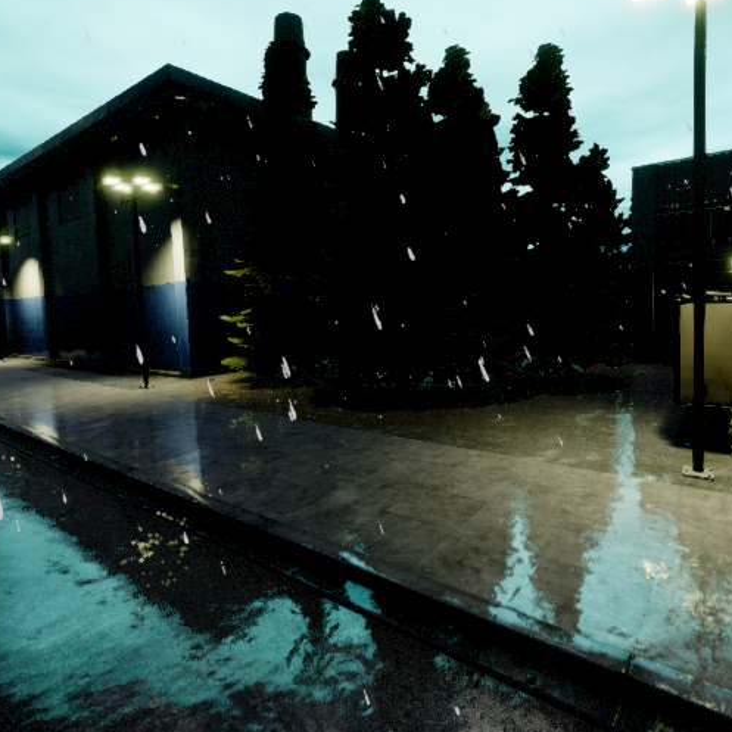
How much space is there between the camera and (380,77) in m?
18.1

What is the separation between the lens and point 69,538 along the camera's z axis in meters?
8.56

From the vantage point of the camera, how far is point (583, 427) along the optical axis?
13120 mm

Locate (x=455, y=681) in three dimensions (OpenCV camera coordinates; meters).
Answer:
(0.92, 3.16, 4.97)

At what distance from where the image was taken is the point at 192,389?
73.5 ft

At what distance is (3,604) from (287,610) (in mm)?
3890

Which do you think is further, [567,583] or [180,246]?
[180,246]

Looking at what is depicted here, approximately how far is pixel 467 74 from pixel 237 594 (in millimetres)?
18989

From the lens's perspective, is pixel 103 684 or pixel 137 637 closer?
pixel 103 684

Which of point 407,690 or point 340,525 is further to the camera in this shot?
point 340,525

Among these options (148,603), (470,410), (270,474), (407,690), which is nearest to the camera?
(407,690)

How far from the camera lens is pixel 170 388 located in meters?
23.2

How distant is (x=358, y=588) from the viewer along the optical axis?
649cm

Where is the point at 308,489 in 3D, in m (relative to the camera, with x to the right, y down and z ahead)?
(-1.09, 2.36, 9.40)

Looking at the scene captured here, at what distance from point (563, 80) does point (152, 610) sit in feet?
74.3

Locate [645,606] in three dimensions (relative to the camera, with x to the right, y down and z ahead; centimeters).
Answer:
(321, 272, 547)

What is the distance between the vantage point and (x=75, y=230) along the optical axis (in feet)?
112

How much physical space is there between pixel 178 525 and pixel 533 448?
26.3ft

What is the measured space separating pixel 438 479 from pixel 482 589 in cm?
362

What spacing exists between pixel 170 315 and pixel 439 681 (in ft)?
85.3

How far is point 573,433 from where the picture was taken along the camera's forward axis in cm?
1262

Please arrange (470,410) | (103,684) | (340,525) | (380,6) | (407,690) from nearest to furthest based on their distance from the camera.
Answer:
(407,690)
(103,684)
(340,525)
(470,410)
(380,6)

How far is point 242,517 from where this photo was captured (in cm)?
829
